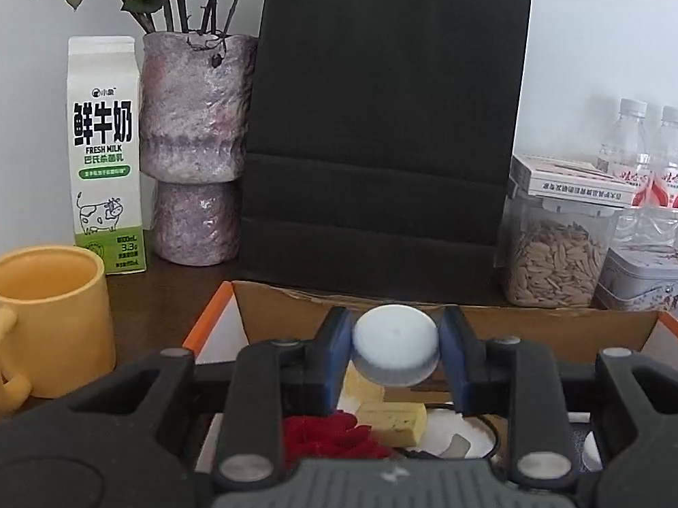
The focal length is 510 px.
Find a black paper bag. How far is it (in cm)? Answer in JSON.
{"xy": [386, 91], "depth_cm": 46.6}
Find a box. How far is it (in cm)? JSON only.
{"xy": [102, 70], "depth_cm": 40.7}
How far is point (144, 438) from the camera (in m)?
0.061
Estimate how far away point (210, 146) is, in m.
0.470
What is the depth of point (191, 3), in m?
0.489
